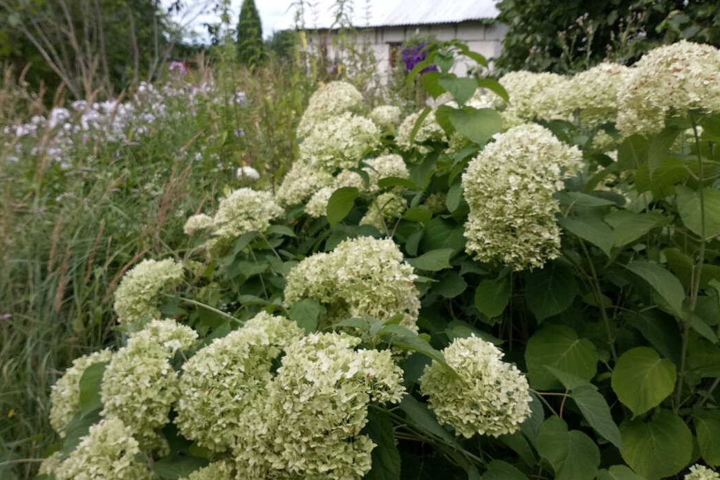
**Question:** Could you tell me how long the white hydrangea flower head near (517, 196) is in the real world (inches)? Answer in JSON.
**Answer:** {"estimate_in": 7.3}

